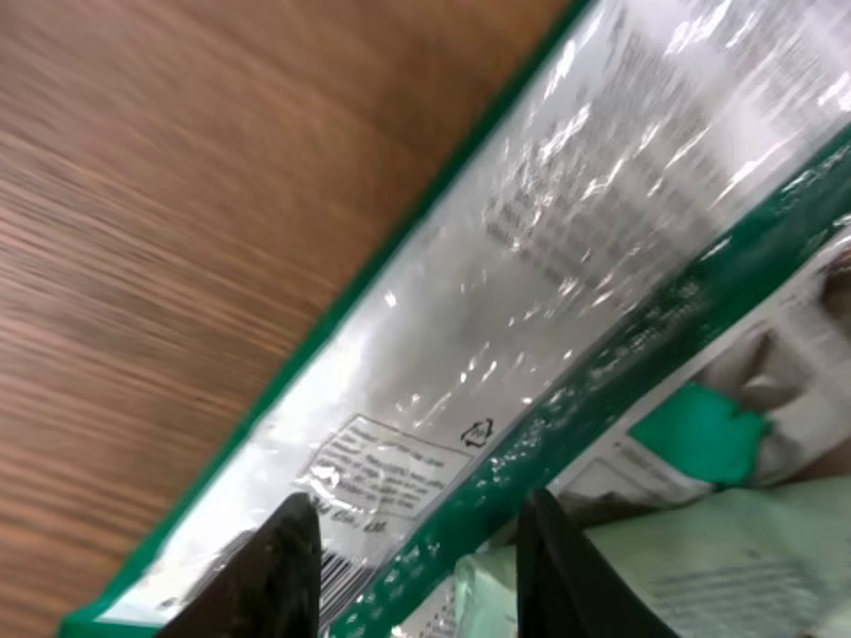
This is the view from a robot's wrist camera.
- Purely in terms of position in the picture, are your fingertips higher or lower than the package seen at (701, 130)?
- The fingertips are lower in the picture.
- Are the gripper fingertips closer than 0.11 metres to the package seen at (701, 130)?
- Yes.
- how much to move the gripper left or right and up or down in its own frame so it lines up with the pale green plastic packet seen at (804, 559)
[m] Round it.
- The gripper should go 0.09 metres to the right and 0.04 metres down.
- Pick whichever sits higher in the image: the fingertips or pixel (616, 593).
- In the image, the fingertips appear higher than pixel (616, 593).
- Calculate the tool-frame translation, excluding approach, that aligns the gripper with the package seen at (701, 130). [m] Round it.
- To center the package seen at (701, 130) on the tool axis, the gripper moves 0.05 metres to the right and 0.06 metres up.
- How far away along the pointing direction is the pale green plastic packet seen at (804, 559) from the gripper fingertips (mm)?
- 26 millimetres along the approach axis.
